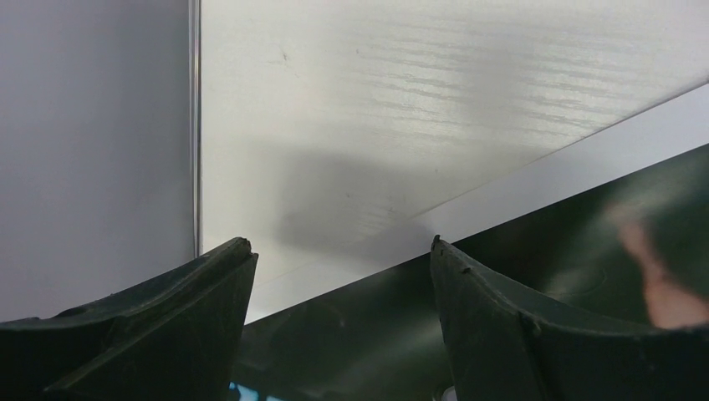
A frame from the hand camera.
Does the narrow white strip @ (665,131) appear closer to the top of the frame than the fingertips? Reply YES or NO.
YES

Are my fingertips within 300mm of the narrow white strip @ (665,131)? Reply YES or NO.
YES

